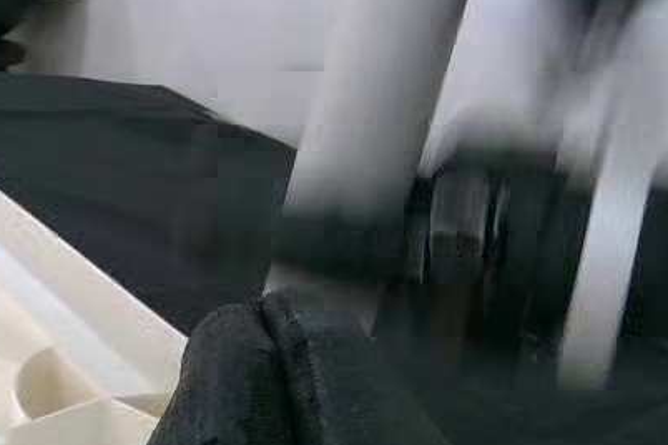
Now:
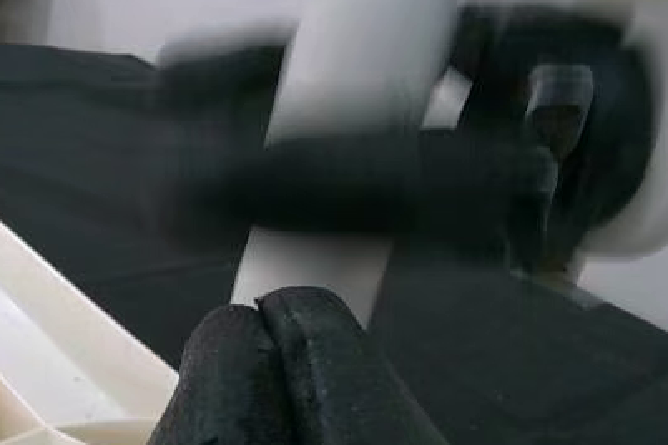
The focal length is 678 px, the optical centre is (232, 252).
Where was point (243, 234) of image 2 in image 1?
moved
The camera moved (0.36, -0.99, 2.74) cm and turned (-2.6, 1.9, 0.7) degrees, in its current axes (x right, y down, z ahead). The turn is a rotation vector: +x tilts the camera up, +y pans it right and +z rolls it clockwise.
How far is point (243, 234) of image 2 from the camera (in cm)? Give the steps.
In image 1: it moved, so can't triangulate
Depth by eye ~ 12.5 cm
